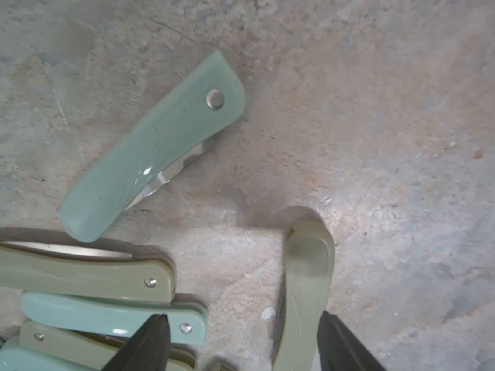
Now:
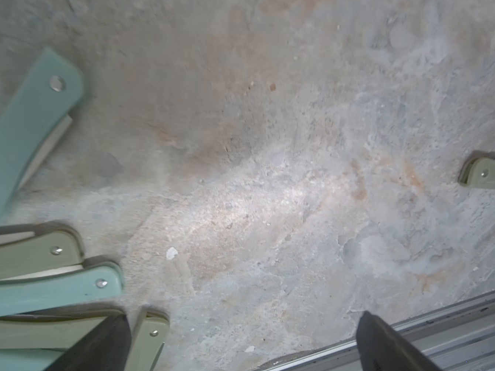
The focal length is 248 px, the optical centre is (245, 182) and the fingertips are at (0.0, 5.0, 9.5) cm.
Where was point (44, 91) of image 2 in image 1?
[197, 105]
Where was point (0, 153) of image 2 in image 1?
[125, 166]
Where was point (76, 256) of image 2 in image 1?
[169, 294]
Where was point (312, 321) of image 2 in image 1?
out of view
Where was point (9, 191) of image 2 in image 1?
[120, 209]
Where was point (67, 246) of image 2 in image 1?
[163, 281]
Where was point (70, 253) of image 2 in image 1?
[164, 290]
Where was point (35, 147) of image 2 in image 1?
[164, 168]
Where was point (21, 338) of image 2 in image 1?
[89, 356]
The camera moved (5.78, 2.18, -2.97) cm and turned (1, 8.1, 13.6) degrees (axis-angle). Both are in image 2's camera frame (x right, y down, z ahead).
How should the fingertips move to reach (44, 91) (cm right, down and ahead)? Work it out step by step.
Same point in image 1: (197, 105)
Lens distortion: small
With the camera's turn undone = (197, 105) rotated by (-1, -8.1, -13.6) degrees = (143, 125)
Parallax in x = 143 - 44 = 99 px
Pixels from centre = 143 - 245 = -102 px
Depth = (focal length * move right - pixels from centre * move ahead) / parallax = (248 * 5.78 - (-102) * (-2.97)) / 99 = (1433.44 - 302.94) / 99 = 1130.5 / 99 = 11.4 cm
Right of the camera ~ -9.2 cm
Down from the camera ~ -3.9 cm
Offset = (right, down, depth) - fingertips = (-9.2, -3.9, 11.4) - (0.0, 5.0, 9.5) = (-9.2, -8.9, 1.9) cm
Would the fingertips close on that exact spot? no
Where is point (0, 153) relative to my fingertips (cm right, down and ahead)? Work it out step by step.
Same point in image 1: (125, 166)
Lens distortion: small
With the camera's turn undone = (125, 166) rotated by (-1, -8.1, -13.6) degrees = (79, 205)
Parallax in x = 79 - 0 = 79 px
Pixels from centre = 79 - 245 = -166 px
Depth = (focal length * move right - pixels from centre * move ahead) / parallax = (248 * 5.78 - (-166) * (-2.97)) / 79 = (1433.44 - 493.02) / 79 = 940.42 / 79 = 11.9 cm
Right of the camera = (x - centre x) * depth / focal length = (0 - 245) * 11.9 / 248 = -11.8 cm
Down from the camera = (y - centre y) * depth / focal length = (153 - 182) * 11.9 / 248 = -1.4 cm
Offset = (right, down, depth) - fingertips = (-11.8, -1.4, 11.9) - (0.0, 5.0, 9.5) = (-11.8, -6.4, 2.4) cm
Would the fingertips close on that exact spot? no
